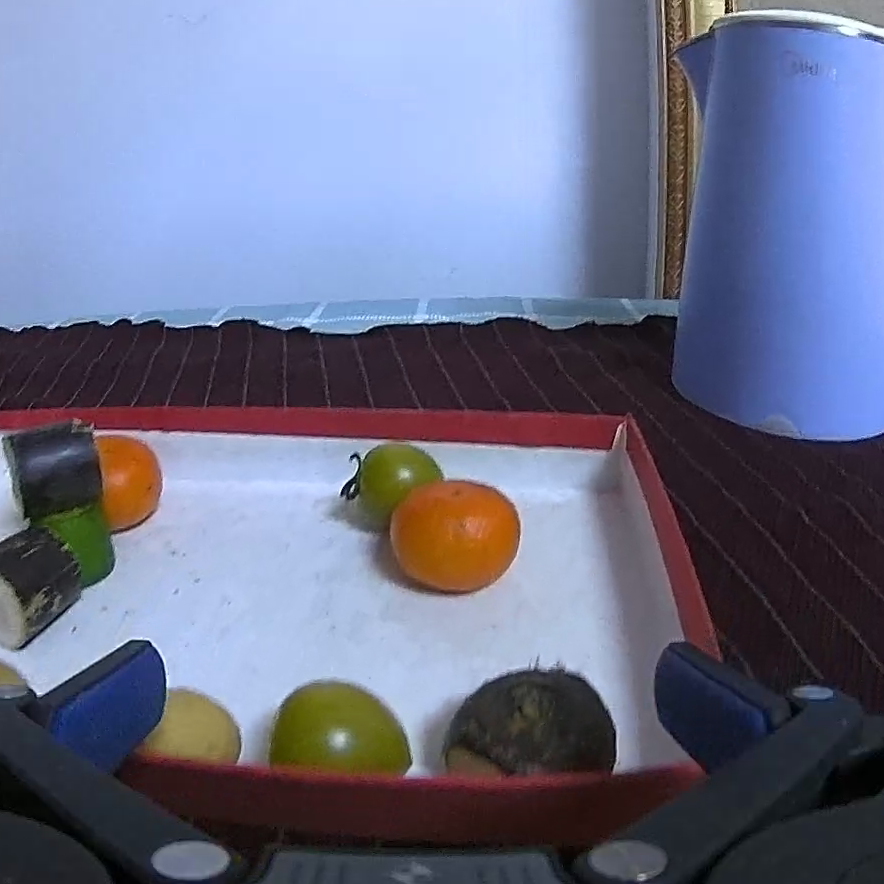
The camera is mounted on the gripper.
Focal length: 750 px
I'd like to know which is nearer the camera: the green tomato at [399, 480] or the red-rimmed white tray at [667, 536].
The red-rimmed white tray
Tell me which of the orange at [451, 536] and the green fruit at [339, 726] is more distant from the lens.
The orange
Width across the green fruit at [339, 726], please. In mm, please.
Around 32 millimeters
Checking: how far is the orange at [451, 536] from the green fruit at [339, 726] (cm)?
Around 9.3 centimeters
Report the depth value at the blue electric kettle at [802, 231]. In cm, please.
Around 33.9 centimeters
